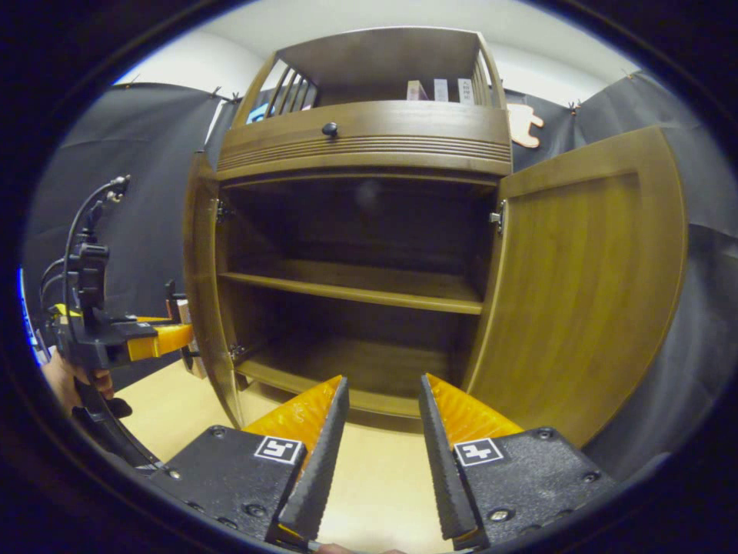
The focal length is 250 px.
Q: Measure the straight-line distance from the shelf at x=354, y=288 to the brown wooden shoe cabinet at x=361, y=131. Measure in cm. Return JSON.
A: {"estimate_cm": 29.9}
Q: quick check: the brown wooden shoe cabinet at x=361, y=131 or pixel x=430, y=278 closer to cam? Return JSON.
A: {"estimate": "brown wooden shoe cabinet at x=361, y=131"}
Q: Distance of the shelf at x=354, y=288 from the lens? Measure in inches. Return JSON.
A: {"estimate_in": 16.3}
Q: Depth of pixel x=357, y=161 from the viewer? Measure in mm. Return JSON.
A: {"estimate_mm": 339}
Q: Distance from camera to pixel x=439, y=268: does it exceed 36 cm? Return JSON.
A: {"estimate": true}
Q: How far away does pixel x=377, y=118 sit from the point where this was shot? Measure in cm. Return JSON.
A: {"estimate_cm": 32.4}
